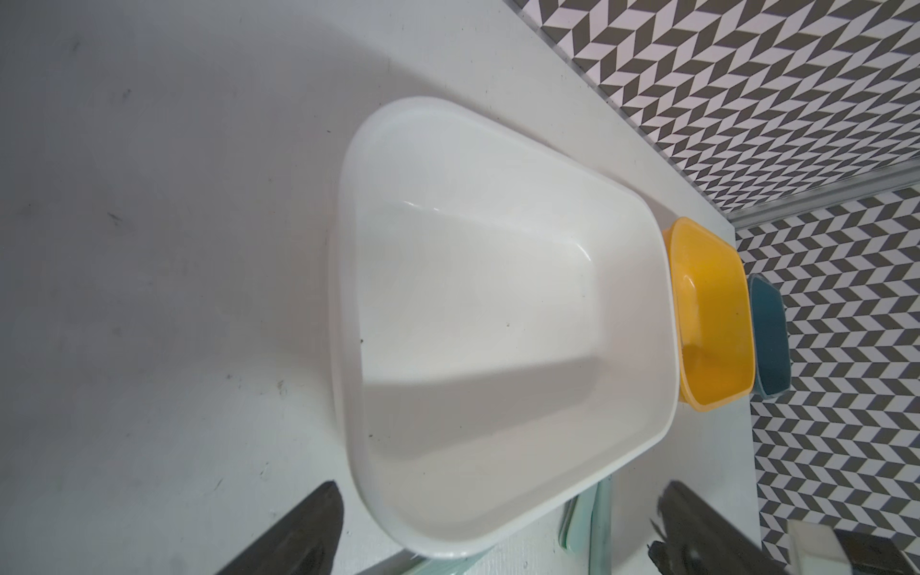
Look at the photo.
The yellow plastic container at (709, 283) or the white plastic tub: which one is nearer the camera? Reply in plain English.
Of the yellow plastic container at (709, 283) and the white plastic tub, the lower depth value goes to the white plastic tub.
